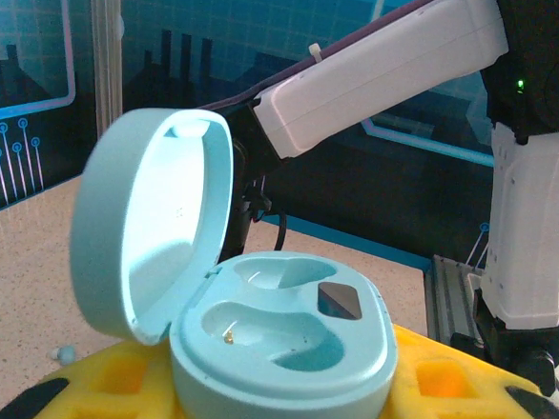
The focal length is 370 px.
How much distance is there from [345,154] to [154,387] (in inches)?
25.85

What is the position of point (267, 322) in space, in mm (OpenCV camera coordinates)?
(-2, 23, 75)

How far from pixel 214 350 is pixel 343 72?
0.248 meters

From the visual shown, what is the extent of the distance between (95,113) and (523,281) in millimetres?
805

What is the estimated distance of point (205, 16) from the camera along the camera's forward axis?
668 millimetres

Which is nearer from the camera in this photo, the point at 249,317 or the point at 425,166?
the point at 249,317

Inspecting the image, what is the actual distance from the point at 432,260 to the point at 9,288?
2.241 ft

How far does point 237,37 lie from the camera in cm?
66.7

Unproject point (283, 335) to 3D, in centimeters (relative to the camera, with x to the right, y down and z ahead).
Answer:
(0.1, 2.5, 7.3)

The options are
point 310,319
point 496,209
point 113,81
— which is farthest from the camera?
point 113,81

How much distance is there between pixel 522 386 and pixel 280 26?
0.670 m

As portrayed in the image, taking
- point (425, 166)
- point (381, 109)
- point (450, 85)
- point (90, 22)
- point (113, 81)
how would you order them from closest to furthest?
point (381, 109)
point (450, 85)
point (425, 166)
point (90, 22)
point (113, 81)

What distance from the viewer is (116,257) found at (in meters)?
0.060

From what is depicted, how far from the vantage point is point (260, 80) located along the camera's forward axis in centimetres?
68.5

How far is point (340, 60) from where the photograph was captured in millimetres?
268

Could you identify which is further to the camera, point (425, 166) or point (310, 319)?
point (425, 166)

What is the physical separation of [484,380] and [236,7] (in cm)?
70.6

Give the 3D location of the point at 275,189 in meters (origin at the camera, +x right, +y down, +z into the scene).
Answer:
(-0.009, -0.040, 0.768)

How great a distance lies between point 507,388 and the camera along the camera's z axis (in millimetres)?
66

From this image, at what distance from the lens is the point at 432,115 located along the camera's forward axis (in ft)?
2.040

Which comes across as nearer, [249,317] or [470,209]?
[249,317]

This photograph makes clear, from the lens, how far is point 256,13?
2.103 ft

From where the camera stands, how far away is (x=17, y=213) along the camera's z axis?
0.610m
